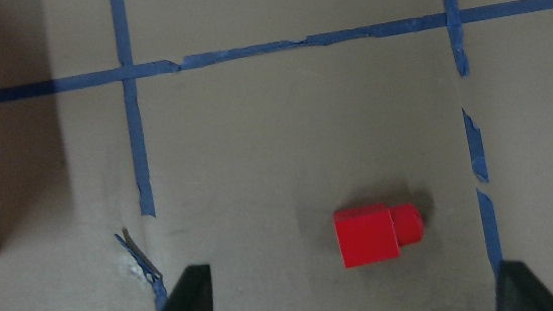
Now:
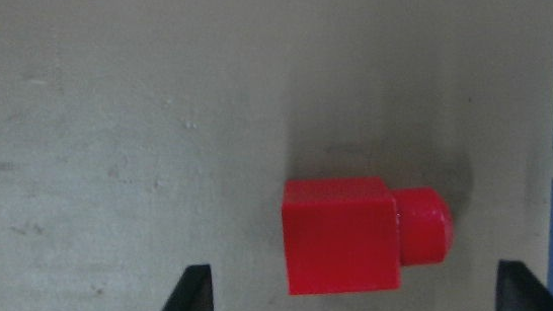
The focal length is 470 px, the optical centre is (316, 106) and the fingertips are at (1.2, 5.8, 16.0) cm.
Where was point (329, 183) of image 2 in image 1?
[355, 210]
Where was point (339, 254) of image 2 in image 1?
[366, 243]
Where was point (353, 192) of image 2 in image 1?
[369, 212]
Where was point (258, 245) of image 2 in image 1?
[323, 250]
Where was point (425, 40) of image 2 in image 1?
[392, 127]
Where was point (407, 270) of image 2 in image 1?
[404, 249]
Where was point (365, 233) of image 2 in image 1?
[377, 231]
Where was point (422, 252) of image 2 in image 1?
[409, 237]
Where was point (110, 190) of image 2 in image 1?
[241, 234]
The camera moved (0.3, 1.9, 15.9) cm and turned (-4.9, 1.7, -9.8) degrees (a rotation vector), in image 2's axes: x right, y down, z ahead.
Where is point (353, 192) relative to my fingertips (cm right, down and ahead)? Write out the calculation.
Same point in image 1: (369, 212)
Lens distortion: small
Without the rotation = (369, 212) rotated by (4.9, -1.7, 9.8) degrees = (339, 177)
Parallax in y = 177 - 192 = -15 px
Pixels from centre = 177 - 106 = 71 px
Depth = (focal length · move down - pixels from centre · move ahead) / parallax = (470 · 1.9 - 71 · 15.9) / (-15) = (893 - 1128.9) / (-15) = -235.9 / (-15) = 15.7 cm
Right of the camera = (x - centre x) · depth / focal length = (353 - 316) · 15.7 / 470 = 1.2 cm
Down from the camera = (y - centre y) · depth / focal length = (192 - 106) · 15.7 / 470 = 2.9 cm
From the fingertips = (right, down, depth) - fingertips = (1.2, 2.9, 15.7) - (1.2, 5.8, 16.0) = (0.0, -2.9, -0.3) cm
Would closing now pinch that exact spot? no
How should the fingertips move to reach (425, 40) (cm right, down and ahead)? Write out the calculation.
Same point in image 1: (392, 127)
Lens distortion: small
Without the rotation = (392, 127) rotated by (4.9, -1.7, 9.8) degrees = (376, 98)
Parallax in y = 98 - 40 = 58 px
Pixels from centre = 98 - 106 = -8 px
Depth = (focal length · move down - pixels from centre · move ahead) / parallax = (470 · 1.9 - (-8) · 15.9) / 58 = (893 - (-127.2)) / 58 = 1020.2 / 58 = 17.6 cm
Right of the camera = (x - centre x) · depth / focal length = (425 - 316) · 17.6 / 470 = 4.1 cm
Down from the camera = (y - centre y) · depth / focal length = (40 - 106) · 17.6 / 470 = -2.5 cm
From the fingertips = (right, down, depth) - fingertips = (4.1, -2.5, 17.6) - (1.2, 5.8, 16.0) = (2.9, -8.3, 1.6) cm
Would closing now pinch that exact spot? no
